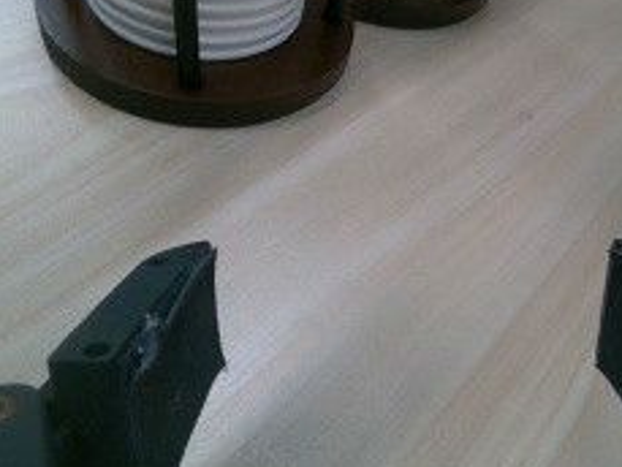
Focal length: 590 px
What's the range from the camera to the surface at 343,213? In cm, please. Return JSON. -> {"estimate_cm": 17.6}
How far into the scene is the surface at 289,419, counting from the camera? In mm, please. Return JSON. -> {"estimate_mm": 135}
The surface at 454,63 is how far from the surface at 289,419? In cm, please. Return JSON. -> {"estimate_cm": 16.1}
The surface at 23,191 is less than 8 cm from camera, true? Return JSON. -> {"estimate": false}
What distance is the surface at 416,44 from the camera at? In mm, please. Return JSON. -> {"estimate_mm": 237}
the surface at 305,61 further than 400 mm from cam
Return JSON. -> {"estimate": false}
